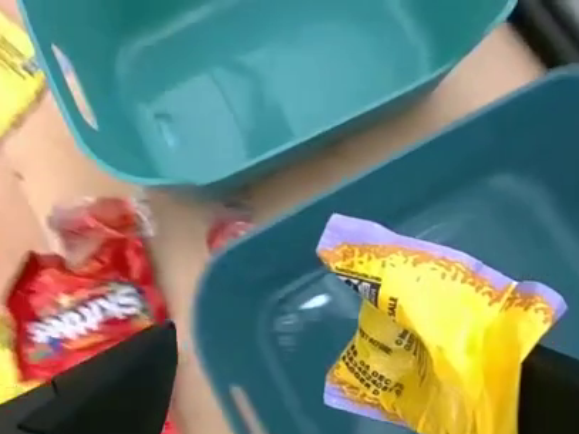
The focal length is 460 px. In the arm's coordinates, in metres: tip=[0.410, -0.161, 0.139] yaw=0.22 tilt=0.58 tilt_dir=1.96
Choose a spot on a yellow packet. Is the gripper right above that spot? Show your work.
Yellow packet: pixel (437, 342)
Spot straight below the gripper: (330, 351)
Offset right in the picture ≈ 0.021 m
Offset up in the picture ≈ -0.002 m
Picture right, in the arm's axes = (cos(yaw), sin(yaw)) = (cos(0.22), sin(0.22)) = (0.976, 0.218)
Picture up, in the arm's axes = (-sin(yaw), cos(yaw)) = (-0.218, 0.976)
Move = offset right × picture right + offset up × picture up = 0.021 × (0.976, 0.218) + (-0.002) × (-0.218, 0.976) = (0.021, 0.003) m
Target = tip + move = (0.410, -0.161) + (0.021, 0.003) = (0.431, -0.158) m
Distance to move = √(0.021² + 0.003²) = 0.021 m
Lined up (within 0.02 m)? 0.021 ≥ 0.02, so no
